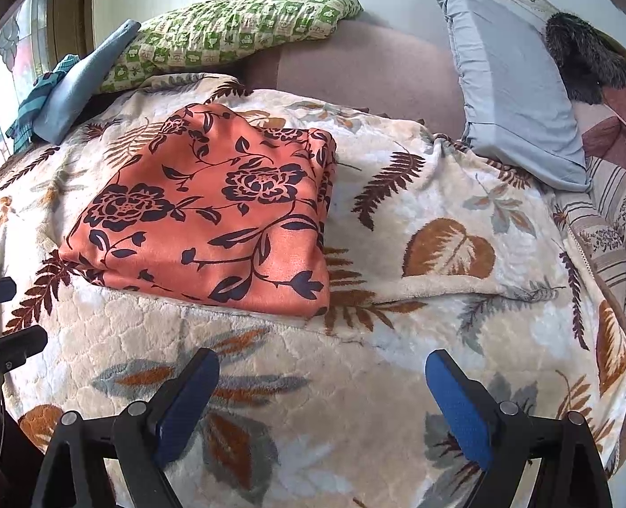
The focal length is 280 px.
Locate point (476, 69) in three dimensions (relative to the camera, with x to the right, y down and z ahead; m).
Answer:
(0.334, -0.393, 0.402)

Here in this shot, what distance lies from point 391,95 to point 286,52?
25.4 cm

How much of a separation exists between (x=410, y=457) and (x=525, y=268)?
1.048ft

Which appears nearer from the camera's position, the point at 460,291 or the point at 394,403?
the point at 394,403

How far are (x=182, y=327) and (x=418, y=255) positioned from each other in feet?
0.86

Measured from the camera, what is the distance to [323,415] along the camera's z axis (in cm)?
18.6

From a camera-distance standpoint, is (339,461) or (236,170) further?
(236,170)

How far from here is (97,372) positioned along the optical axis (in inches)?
6.58

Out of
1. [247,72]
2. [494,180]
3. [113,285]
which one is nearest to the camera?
[113,285]

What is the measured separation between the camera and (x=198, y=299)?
202mm

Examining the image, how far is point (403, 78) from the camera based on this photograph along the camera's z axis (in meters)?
0.50

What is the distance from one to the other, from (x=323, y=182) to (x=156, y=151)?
18.5cm

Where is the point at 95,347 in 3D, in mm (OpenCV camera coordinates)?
(-194, 78, 177)

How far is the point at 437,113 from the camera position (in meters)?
0.53

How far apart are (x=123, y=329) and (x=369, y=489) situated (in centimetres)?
24.4

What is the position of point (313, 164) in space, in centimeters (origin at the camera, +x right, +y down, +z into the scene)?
(0.0, -9.4, 27.9)

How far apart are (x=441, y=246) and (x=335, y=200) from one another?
0.15 meters

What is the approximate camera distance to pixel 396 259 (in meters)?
0.30

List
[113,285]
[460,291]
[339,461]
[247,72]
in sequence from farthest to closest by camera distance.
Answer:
[247,72] > [460,291] > [113,285] > [339,461]

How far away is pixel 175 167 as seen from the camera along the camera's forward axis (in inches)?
10.05

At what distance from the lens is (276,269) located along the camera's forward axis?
0.20 meters

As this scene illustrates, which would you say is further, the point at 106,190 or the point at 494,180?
the point at 494,180

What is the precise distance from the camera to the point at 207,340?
0.690 feet
